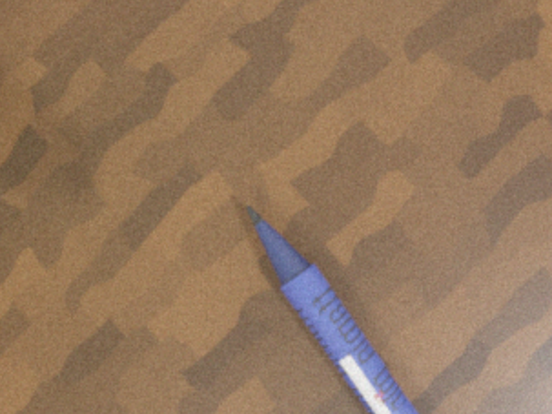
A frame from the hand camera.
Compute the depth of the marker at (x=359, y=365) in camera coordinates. 0.191 metres
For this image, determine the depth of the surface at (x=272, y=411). 0.207 metres
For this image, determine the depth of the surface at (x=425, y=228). 0.205 metres
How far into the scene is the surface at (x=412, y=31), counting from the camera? 0.207 metres
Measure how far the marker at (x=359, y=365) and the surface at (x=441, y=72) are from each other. 0.110 metres
